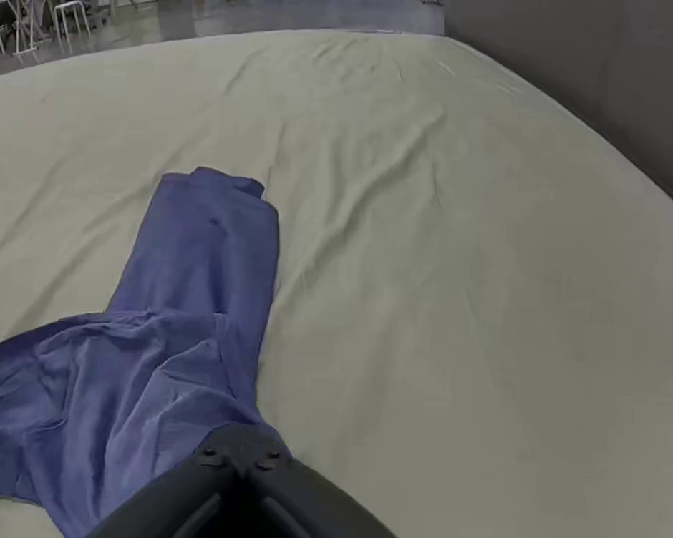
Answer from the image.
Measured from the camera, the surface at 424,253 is thirty-nine centimetres away.
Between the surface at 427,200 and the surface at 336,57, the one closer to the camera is the surface at 427,200.
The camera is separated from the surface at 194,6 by four hundred seventy-six centimetres.
